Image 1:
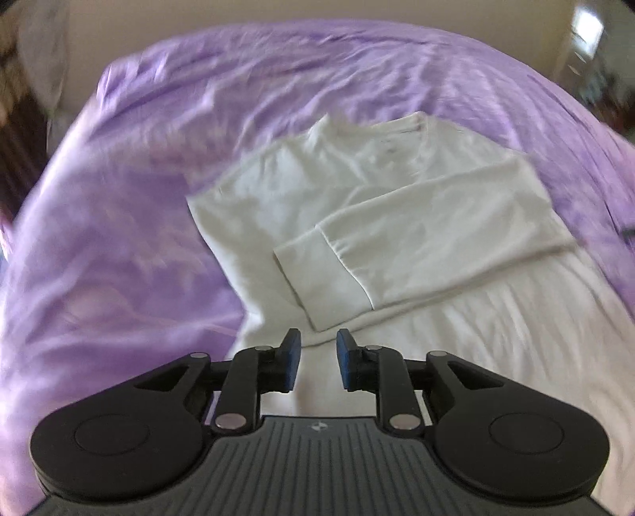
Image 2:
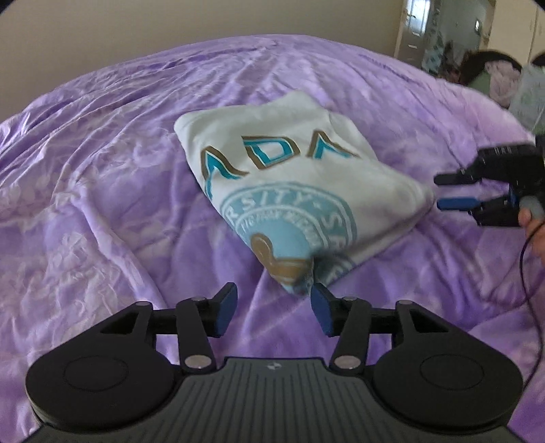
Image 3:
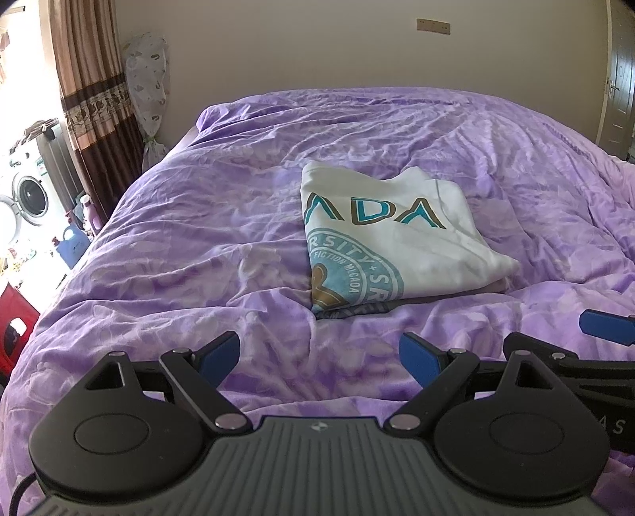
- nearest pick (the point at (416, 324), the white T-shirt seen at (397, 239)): The point at (416, 324)
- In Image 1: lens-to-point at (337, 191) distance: 34.2cm
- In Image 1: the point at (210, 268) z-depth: 28.3cm
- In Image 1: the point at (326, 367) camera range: 22.5cm
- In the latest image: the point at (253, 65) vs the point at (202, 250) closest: The point at (202, 250)
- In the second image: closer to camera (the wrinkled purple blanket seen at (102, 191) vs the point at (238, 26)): The wrinkled purple blanket seen at (102, 191)
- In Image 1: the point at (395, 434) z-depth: 5.6cm
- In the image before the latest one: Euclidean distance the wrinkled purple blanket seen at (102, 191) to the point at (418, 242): 40.3cm
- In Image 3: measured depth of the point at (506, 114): 88.0cm
